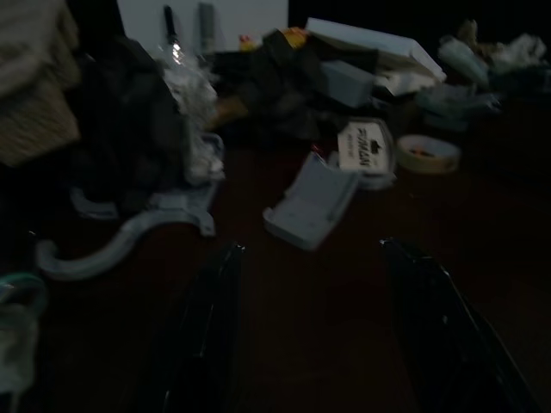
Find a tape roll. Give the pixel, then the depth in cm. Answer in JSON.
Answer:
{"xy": [428, 153], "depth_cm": 35.4}

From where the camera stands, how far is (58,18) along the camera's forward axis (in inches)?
11.01

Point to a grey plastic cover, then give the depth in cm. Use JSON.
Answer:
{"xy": [312, 206], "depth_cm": 28.9}

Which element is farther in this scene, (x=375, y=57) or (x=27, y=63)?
(x=375, y=57)

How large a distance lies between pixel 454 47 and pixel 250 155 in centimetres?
22.9

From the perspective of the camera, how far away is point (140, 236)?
10.72 inches

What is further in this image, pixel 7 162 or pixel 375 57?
pixel 375 57

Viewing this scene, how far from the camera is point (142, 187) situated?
0.294m

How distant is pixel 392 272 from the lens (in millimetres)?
101

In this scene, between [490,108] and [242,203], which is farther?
[490,108]

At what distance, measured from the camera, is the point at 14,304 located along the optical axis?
191mm

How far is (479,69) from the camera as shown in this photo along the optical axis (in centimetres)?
34.9

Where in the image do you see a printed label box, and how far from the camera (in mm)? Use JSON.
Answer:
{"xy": [362, 146], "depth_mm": 361}

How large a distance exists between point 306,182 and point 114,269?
16.4 centimetres

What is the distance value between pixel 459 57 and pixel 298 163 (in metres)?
0.192

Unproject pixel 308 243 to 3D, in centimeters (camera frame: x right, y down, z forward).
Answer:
(2.1, 2.8, 25.9)

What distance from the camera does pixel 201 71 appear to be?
0.434 m

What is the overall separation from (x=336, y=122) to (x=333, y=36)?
0.220m

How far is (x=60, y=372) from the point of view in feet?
0.606

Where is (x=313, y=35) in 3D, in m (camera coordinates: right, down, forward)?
(0.053, -0.267, 0.551)
